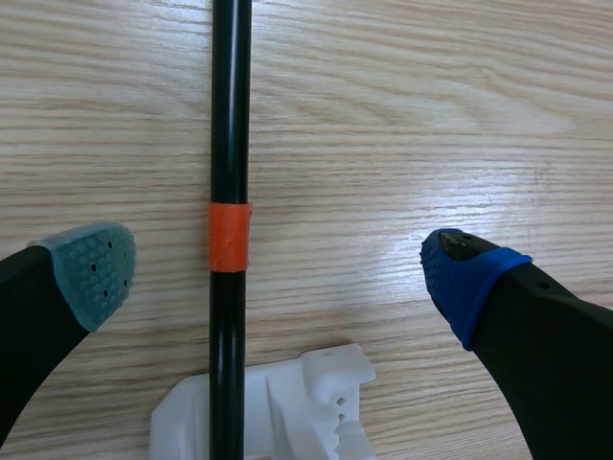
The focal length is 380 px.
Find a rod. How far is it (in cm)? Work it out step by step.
Position in the image: (231, 134)
Opposite edges: (208, 229), (248, 230)
Size in the image = sqrt((248 - 208)**2 + (230 - 229)**2) = 40 px
Real size ~ 1.3 cm
Depth = focal length * real size / size in the image = 380 * 1.3 / 40 = 12.3 cm
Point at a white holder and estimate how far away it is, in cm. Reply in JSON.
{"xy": [288, 407], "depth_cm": 14.5}
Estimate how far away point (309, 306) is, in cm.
16.3
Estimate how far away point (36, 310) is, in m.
0.076
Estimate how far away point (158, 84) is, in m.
0.130
